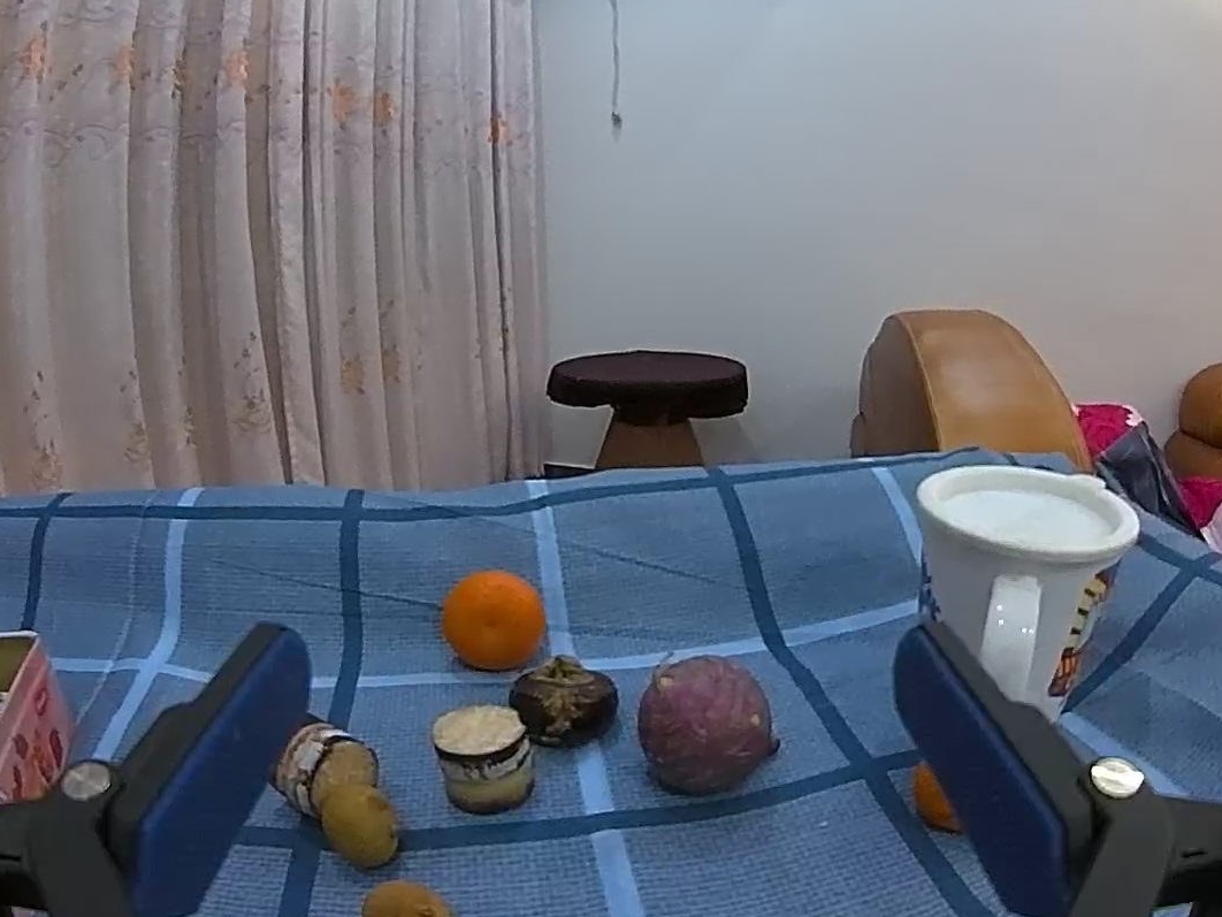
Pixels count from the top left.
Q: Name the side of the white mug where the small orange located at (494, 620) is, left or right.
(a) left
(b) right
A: a
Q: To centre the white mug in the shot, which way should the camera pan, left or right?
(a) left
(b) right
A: b
